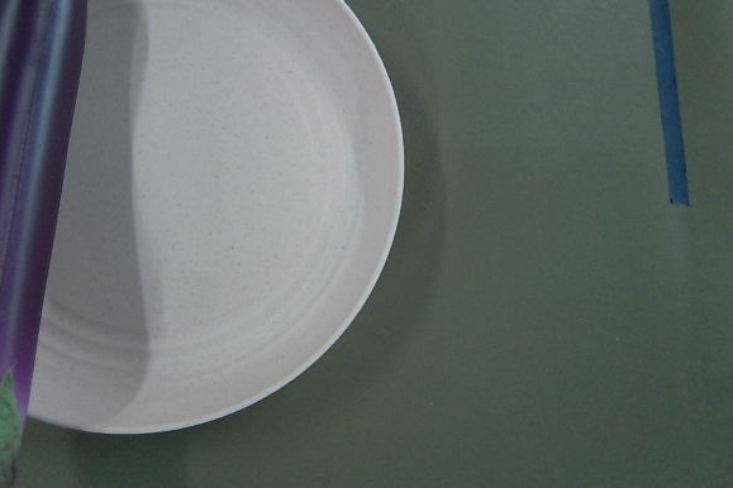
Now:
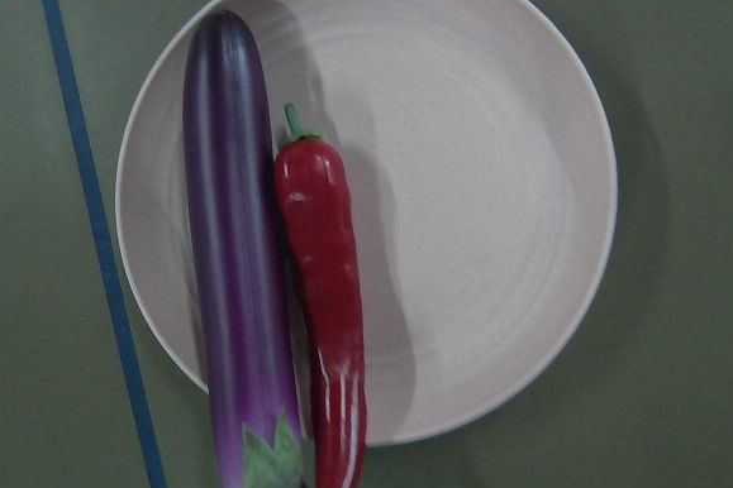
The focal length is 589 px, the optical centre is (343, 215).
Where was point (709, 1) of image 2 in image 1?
[508, 74]
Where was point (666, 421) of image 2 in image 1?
[403, 439]
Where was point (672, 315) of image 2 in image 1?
[427, 340]
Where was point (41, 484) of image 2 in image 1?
out of view
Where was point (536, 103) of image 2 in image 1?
[350, 120]
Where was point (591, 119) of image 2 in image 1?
[393, 144]
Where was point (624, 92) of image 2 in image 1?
[427, 133]
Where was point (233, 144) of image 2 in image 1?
[30, 73]
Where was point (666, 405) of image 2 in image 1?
[406, 423]
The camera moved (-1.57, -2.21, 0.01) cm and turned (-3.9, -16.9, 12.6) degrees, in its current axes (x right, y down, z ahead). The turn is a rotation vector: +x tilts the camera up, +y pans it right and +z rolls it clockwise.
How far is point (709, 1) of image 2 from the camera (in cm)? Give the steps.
Match in image 1: (508, 74)
Lens distortion: small
Without the rotation = (508, 74) rotated by (3.9, 16.9, -12.6) degrees = (676, -50)
Shift in y = -50 − 1 = -51 px
Pixels from centre = -50 − 215 = -265 px
Depth = (focal length × move down − pixels from centre × move ahead) / shift = (589 × (-2.21) − (-265) × 0.01) / (-51) = (-1301.69 − (-2.65)) / (-51) = -1299.04 / (-51) = 25.5 cm
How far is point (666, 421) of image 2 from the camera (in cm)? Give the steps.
Match in image 1: (403, 439)
Lens distortion: small
Without the rotation = (403, 439) rotated by (3.9, 16.9, -12.6) degrees = (633, 373)
Shift in y = 373 − 421 = -48 px
Pixels from centre = 373 − 215 = 158 px
Depth = (focal length × move down − pixels from centre × move ahead) / shift = (589 × (-2.21) − 158 × 0.01) / (-48) = (-1301.69 − 1.58) / (-48) = -1303.27 / (-48) = 27.2 cm
